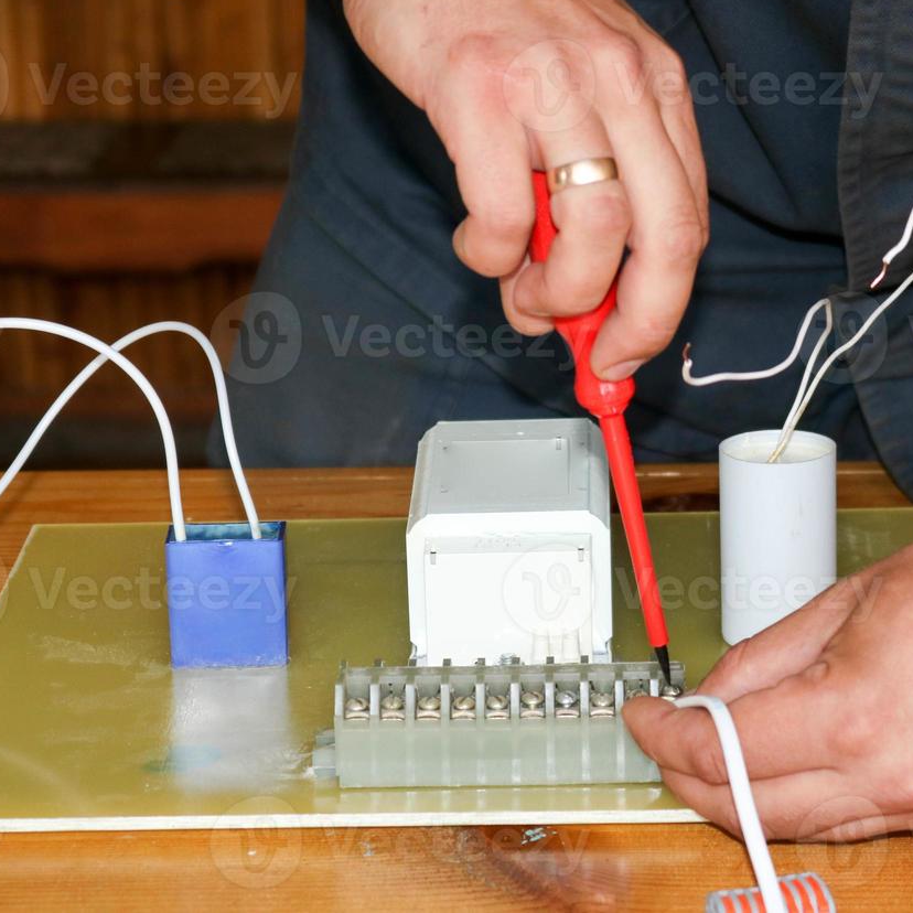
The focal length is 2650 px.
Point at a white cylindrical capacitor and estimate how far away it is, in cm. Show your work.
Location: (774, 528)
Opposite edges: (756, 632), (796, 432)
Size in the image = √((796 − 756)² + (632 − 432)²) = 204 px
Real size ≈ 7.0 cm
Depth = focal length × real size ÷ size in the image = 2650 × 7.0 ÷ 204 = 90.9 cm
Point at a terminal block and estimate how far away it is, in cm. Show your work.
Location: (491, 726)
Opposite edges: (335, 732), (683, 689)
Size in the image = √((683 − 335)² + (732 − 689)²) = 351 px
Real size ≈ 11.0 cm
Depth = focal length × real size ÷ size in the image = 2650 × 11.0 ÷ 351 = 83.0 cm
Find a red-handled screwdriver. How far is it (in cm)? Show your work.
Location: (612, 425)
Opposite edges: (535, 171), (666, 681)
Size in the image = √((666 − 535)² + (681 − 171)²) = 527 px
Real size ≈ 17.5 cm
Depth = focal length × real size ÷ size in the image = 2650 × 17.5 ÷ 527 = 88.0 cm
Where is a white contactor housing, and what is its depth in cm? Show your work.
Location: (511, 544)
Opposite edges: (501, 661), (521, 421)
Size in the image = √((521 − 501)² + (661 − 421)²) = 241 px
Real size ≈ 8.0 cm
Depth = focal length × real size ÷ size in the image = 2650 × 8.0 ÷ 241 = 88.0 cm
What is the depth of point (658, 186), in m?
0.823
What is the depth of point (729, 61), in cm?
102.7
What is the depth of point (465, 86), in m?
0.817
